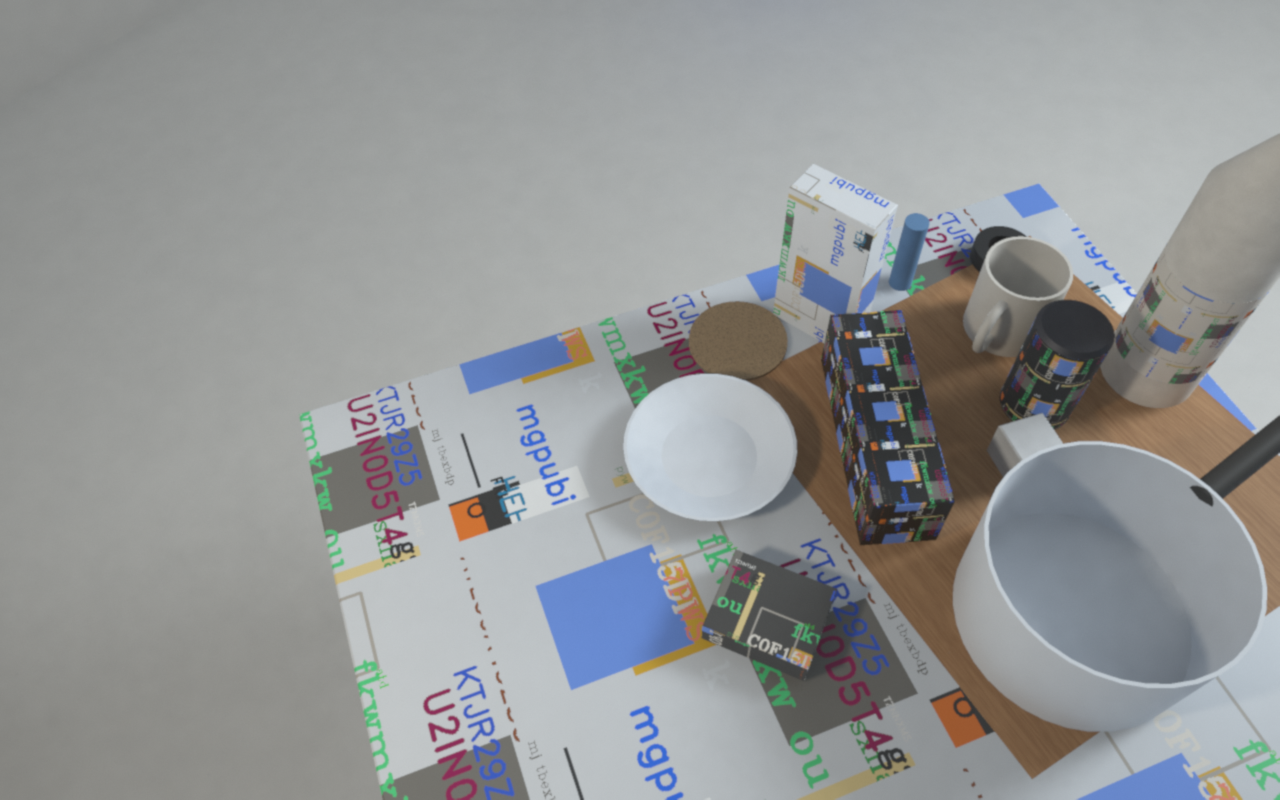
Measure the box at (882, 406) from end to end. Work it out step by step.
Physical size ≈ 21.6 cm
Opposite edges: (863, 312), (911, 541)
Apparent size = √((911 - 863)² + (541 - 312)²) = 234 px
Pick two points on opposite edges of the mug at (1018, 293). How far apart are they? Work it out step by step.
Physical size ≈ 11.7 cm
Opposite edges: (996, 354), (1039, 240)
Apparent size = √((1039 - 996)² + (354 - 240)²) = 122 px
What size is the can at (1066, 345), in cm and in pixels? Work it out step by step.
Physical size ≈ 11.1 cm
Opposite edges: (1032, 415), (1087, 304)
Apparent size = √((1087 - 1032)² + (415 - 304)²) = 124 px
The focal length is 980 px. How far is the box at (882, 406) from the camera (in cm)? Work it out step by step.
Depth = focal length × physical size / apparent size = 980 × 21.6 / 234 = 90.5 cm
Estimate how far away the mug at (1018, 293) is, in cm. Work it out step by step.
Depth = focal length × physical size / apparent size = 980 × 11.7 / 122 = 94.0 cm
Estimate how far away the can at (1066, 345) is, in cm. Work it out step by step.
Depth = focal length × physical size / apparent size = 980 × 11.1 / 124 = 87.7 cm
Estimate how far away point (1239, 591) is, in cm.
74.2
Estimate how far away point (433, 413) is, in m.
0.959
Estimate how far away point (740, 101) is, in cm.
230.1
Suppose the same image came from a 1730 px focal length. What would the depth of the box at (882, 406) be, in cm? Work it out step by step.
Depth = focal length × physical size / apparent size = 1730 × 21.6 / 234 = 159.7 cm
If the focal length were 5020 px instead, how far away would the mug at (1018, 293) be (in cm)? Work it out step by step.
Depth = focal length × physical size / apparent size = 5020 × 11.7 / 122 = 481.4 cm
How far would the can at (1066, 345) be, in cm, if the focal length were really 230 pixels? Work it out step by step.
Depth = focal length × physical size / apparent size = 230 × 11.1 / 124 = 20.6 cm
